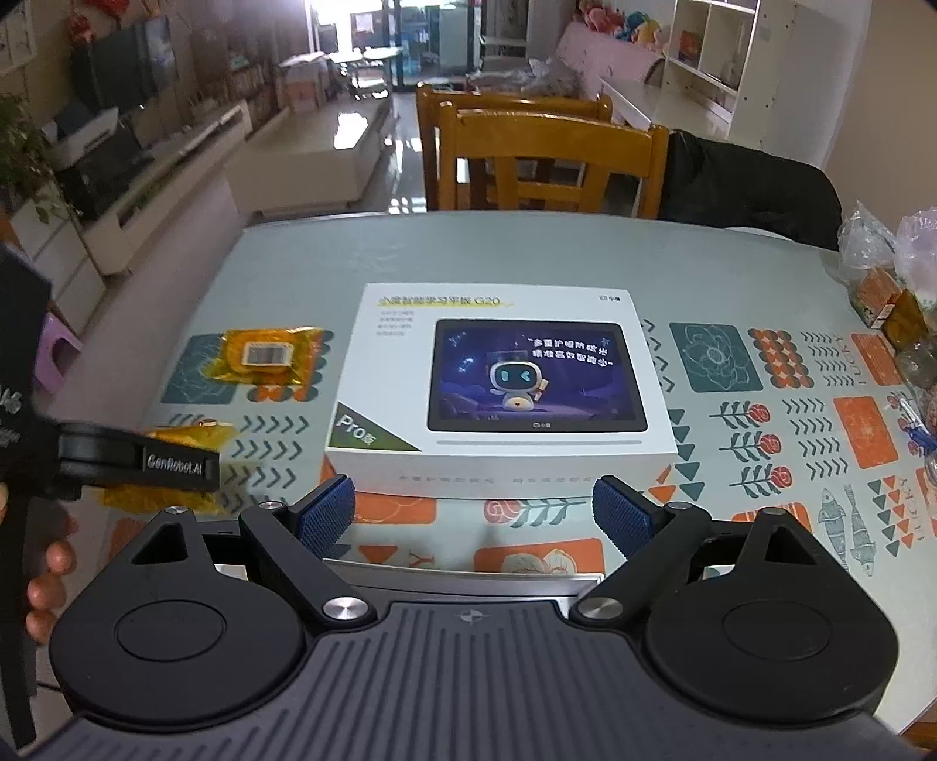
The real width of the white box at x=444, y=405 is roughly 9.8 inches.
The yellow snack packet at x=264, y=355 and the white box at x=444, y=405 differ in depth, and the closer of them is the white box.
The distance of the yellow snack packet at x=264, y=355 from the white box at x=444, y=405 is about 7.9 inches.
